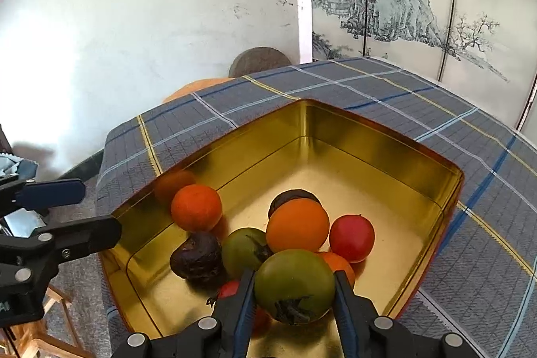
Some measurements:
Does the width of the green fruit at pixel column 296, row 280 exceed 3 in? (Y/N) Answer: N
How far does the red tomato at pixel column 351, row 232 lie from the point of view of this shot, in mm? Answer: 151 mm
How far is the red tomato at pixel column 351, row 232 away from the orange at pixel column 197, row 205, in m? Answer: 0.108 m
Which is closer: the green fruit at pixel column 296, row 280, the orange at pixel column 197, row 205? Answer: the green fruit
